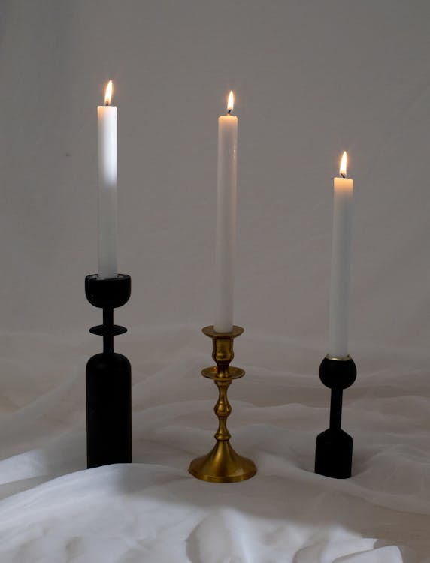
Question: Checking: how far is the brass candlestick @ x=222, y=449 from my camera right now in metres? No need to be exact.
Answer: ~1.6 m.

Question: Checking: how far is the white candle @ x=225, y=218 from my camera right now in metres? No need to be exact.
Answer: ~1.6 m.

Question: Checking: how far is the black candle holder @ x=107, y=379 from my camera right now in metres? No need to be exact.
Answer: ~1.6 m.

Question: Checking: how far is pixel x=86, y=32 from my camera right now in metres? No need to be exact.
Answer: ~2.1 m.

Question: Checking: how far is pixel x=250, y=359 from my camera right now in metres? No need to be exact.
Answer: ~2.0 m.

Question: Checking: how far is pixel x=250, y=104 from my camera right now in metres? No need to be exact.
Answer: ~2.1 m.

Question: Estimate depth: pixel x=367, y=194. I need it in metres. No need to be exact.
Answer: ~2.1 m.

